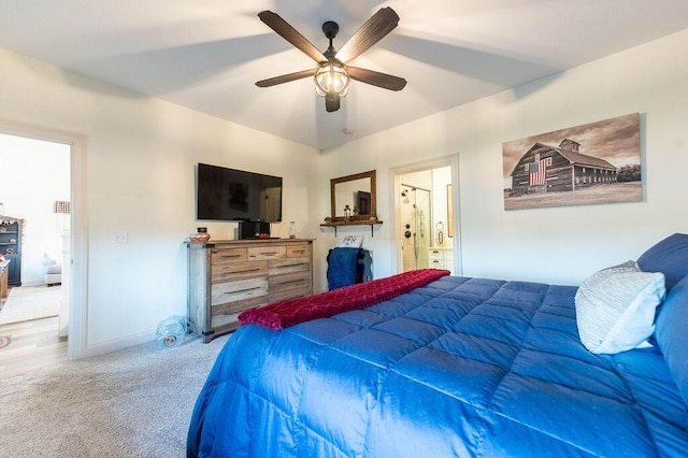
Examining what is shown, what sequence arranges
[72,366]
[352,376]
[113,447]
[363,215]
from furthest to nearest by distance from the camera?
[363,215]
[72,366]
[113,447]
[352,376]

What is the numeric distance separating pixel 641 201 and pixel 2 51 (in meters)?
5.21

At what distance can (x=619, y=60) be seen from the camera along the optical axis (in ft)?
7.70

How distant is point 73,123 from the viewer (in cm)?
250

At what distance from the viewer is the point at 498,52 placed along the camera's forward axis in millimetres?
2309

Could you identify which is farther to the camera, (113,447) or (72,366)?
(72,366)

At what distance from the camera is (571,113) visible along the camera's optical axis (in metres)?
2.56

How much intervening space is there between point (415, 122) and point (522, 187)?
1.54 metres

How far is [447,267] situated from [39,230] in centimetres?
910

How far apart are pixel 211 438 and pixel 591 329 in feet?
5.10

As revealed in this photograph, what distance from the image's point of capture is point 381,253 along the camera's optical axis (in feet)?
12.9

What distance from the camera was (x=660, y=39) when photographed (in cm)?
218

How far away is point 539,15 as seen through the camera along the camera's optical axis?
1.92 m

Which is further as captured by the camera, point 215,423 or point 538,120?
point 538,120

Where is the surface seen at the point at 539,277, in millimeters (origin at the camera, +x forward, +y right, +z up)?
(2736, 1907, -478)

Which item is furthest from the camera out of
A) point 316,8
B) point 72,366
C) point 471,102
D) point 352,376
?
point 471,102

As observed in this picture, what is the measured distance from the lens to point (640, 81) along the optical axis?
89.3 inches

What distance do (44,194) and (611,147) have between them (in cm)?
1014

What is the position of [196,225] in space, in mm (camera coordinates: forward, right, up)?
(3262, -1722, 44)

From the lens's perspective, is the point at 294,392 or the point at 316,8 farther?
the point at 316,8

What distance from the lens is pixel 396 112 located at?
3.38 meters

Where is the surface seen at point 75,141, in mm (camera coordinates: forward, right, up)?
(2506, -2400, 784)

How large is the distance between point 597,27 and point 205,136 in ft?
12.3
